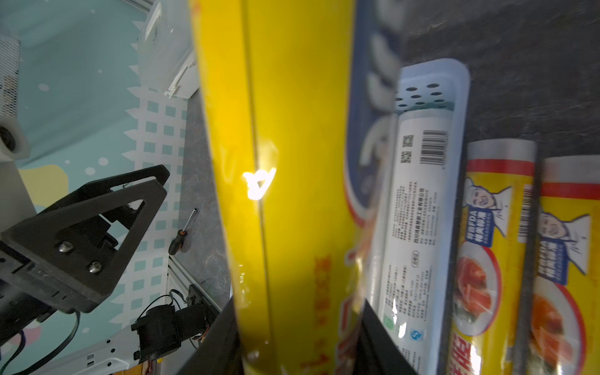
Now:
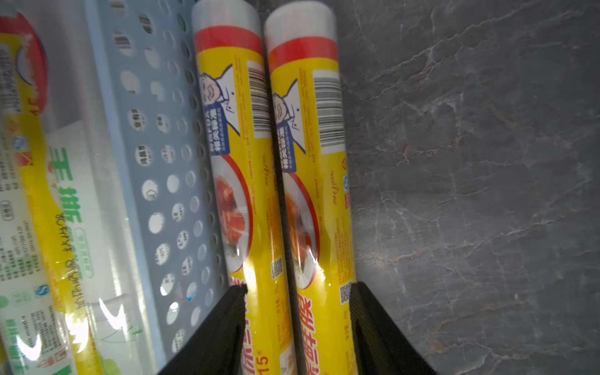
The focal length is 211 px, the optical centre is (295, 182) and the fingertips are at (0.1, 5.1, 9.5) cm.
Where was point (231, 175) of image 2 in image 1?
[487, 263]
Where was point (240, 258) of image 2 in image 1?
[477, 328]
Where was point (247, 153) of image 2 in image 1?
[507, 252]
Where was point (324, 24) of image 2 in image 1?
out of view
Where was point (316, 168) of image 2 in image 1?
[596, 292]
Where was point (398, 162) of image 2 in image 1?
out of view
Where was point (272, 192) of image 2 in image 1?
[519, 287]
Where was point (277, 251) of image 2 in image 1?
[512, 339]
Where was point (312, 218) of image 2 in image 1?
[580, 334]
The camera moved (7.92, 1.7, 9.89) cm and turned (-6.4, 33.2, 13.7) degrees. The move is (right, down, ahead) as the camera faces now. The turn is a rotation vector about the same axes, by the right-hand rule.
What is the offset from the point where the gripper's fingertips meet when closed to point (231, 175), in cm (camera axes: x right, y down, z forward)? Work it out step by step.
Match in image 1: (487, 263)
Lens distortion: small
Without the rotation = (487, 263) rotated by (6.4, -33.2, -13.7) degrees = (334, 198)
Shift in x = 334 - 231 = 103 px
Pixels from centre = 334 - 295 = 39 px
Depth = (focal length × move right - pixels from centre × move ahead) / shift = (211 × 7.92 - 39 × 9.89) / 103 = (1671.12 - 385.71) / 103 = 1285.41 / 103 = 12.5 cm
Right of the camera = (x - centre x) × depth / focal length = (231 - 295) × 12.5 / 211 = -3.8 cm
Down from the camera = (y - centre y) × depth / focal length = (175 - 182) × 12.5 / 211 = -0.4 cm
From the fingertips = (right, down, depth) - fingertips = (-3.8, -0.4, 12.5) - (0.1, 5.1, 9.5) = (-3.9, -5.5, 3.0) cm
Would closing now pinch that exact spot? no
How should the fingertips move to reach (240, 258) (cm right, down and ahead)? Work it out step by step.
Match in image 1: (477, 328)
Lens distortion: small
Without the rotation = (477, 328) rotated by (6.4, -33.2, -13.7) degrees = (337, 244)
Shift in x = 337 - 240 = 97 px
Pixels from centre = 337 - 295 = 42 px
Depth = (focal length × move right - pixels from centre × move ahead) / shift = (211 × 7.92 - 42 × 9.89) / 97 = (1671.12 - 415.38) / 97 = 1255.74 / 97 = 12.9 cm
Right of the camera ≈ -3.4 cm
Down from the camera ≈ 4.4 cm
From the fingertips = (right, down, depth) - fingertips = (-3.4, 4.4, 12.9) - (0.1, 5.1, 9.5) = (-3.5, -0.7, 3.4) cm
Would closing now pinch that exact spot? no
